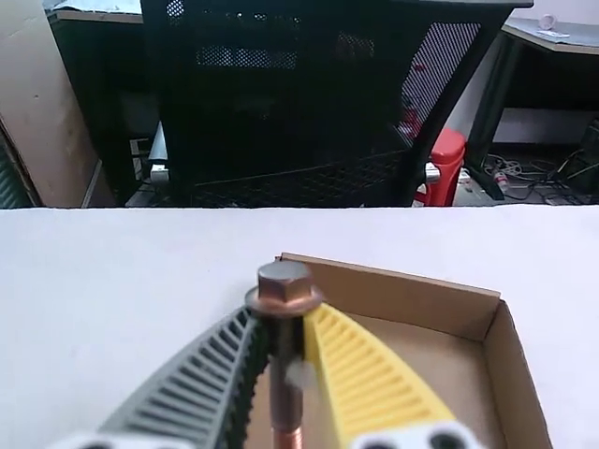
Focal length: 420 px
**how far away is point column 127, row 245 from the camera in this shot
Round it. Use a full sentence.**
In this image, the depth of point column 127, row 245 is roughly 13 inches.

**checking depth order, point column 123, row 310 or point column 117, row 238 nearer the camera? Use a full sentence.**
Of point column 123, row 310 and point column 117, row 238, the one in front from the camera's view is point column 123, row 310.

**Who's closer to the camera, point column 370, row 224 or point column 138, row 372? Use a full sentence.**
Between point column 370, row 224 and point column 138, row 372, the lens is nearest to point column 138, row 372.

